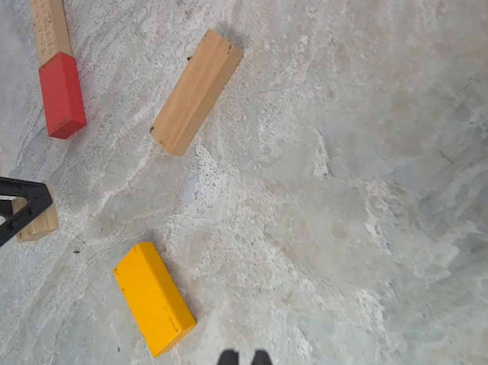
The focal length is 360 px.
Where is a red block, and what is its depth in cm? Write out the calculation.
Pixel: (59, 72)
Edge pixels: (55, 54), (68, 137)
Apparent span = sqrt((68 - 55)**2 + (137 - 54)**2) = 84 px
Actual span ~ 6.5 cm
Distance = focal length * actual span / apparent span = 360 * 6.5 / 84 = 27.9 cm
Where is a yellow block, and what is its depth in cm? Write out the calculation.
Pixel: (165, 320)
Edge pixels: (128, 253), (176, 342)
Apparent span = sqrt((176 - 128)**2 + (342 - 253)**2) = 101 px
Actual span ~ 6.2 cm
Distance = focal length * actual span / apparent span = 360 * 6.2 / 101 = 22.1 cm
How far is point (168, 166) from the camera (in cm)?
24.9
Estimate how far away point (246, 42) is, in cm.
23.1
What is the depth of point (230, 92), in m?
0.233
